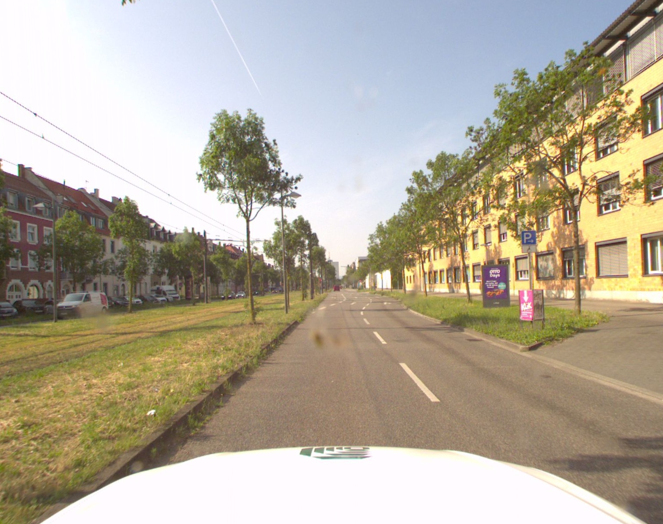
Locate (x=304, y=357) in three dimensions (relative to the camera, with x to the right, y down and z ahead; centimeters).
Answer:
(-61, 210, 933)

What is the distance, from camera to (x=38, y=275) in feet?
164

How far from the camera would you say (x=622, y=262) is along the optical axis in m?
23.2

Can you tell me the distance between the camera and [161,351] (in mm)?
10288

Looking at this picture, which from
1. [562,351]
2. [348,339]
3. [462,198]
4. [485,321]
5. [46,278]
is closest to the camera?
[562,351]

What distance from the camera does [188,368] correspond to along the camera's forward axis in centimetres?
780

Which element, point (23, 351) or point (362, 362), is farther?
point (23, 351)

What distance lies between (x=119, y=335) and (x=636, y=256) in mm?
24261

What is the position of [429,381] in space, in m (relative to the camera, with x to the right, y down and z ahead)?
(1.57, 1.92, 6.85)

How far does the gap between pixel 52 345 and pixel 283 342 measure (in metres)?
7.56

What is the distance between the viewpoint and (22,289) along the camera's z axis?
47.1 meters

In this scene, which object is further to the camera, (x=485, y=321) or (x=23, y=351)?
(x=485, y=321)

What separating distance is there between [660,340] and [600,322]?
420 centimetres

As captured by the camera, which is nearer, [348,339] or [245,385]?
[245,385]

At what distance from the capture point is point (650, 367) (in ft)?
24.2

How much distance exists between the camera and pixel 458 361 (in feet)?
28.3

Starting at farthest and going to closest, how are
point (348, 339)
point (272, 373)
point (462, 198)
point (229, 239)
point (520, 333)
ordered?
point (229, 239) > point (462, 198) > point (348, 339) > point (520, 333) > point (272, 373)

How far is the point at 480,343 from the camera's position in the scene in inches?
452

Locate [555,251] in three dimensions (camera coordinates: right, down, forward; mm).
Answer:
(15430, -662, 29694)

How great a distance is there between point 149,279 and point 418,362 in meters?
79.2

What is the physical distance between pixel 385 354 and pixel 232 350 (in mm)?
3493

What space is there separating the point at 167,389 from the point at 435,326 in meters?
11.9

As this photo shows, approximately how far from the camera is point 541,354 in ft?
30.8
